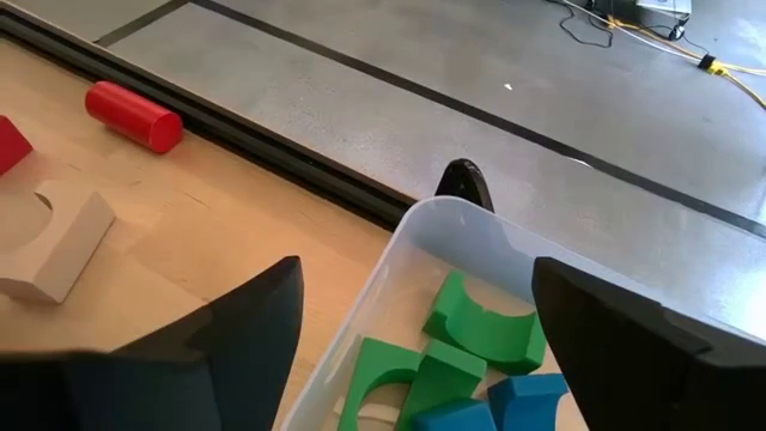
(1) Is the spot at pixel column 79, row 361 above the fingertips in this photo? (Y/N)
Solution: N
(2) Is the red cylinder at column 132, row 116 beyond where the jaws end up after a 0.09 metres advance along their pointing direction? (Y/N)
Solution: Y
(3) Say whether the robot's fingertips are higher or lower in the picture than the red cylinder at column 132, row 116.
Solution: Lower
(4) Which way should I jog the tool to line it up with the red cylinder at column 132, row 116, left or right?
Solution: Left
